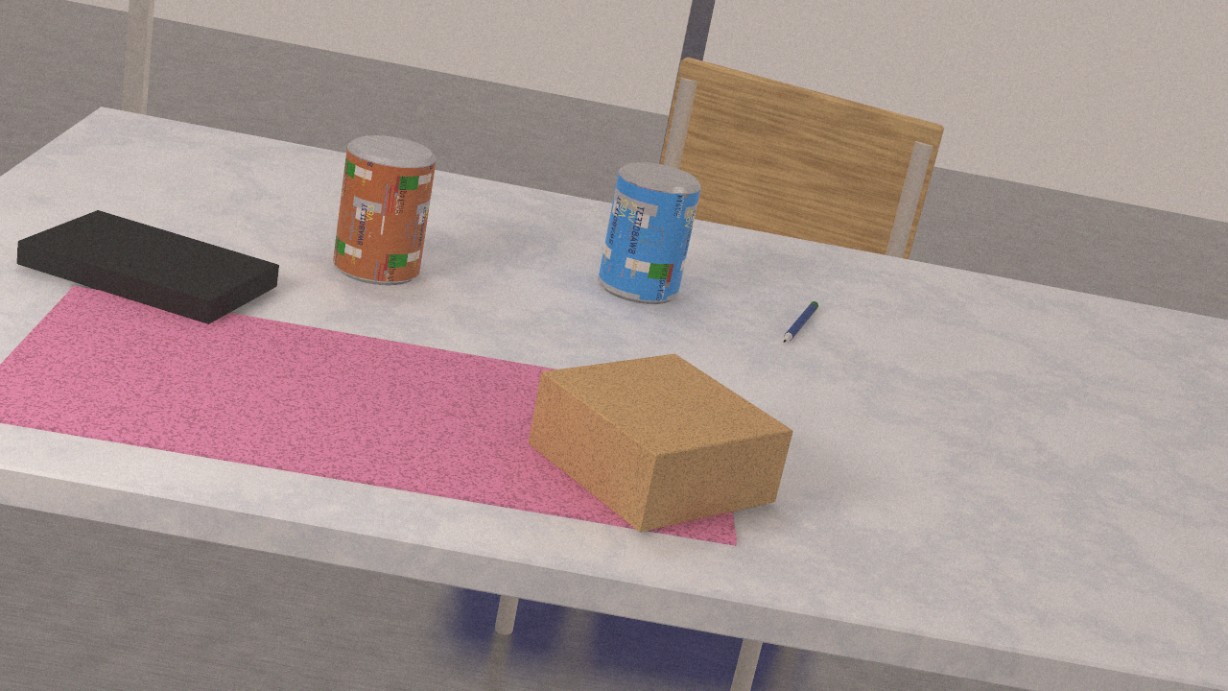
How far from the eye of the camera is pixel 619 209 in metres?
1.385

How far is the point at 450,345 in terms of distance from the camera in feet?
4.066

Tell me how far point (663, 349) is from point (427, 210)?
0.230m

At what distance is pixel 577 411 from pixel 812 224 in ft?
4.856

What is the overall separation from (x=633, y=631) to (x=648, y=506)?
1.548 metres

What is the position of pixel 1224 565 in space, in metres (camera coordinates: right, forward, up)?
(0.436, 1.132, -0.157)

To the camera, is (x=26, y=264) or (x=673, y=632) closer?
(x=26, y=264)

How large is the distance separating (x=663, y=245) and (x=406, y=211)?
228mm

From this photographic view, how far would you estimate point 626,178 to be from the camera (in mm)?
1375

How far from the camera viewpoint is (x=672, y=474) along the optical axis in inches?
39.71

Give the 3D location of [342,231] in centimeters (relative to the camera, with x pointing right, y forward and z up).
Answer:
(-22.7, 132.3, 9.5)

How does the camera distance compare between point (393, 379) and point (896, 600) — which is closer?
point (896, 600)

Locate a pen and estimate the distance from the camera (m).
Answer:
(800, 321), 1.414 m

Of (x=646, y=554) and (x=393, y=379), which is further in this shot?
(x=393, y=379)

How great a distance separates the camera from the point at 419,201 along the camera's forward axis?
1313 millimetres

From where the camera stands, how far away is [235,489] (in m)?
0.974

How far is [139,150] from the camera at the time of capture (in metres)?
1.539

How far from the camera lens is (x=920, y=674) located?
255.6 centimetres
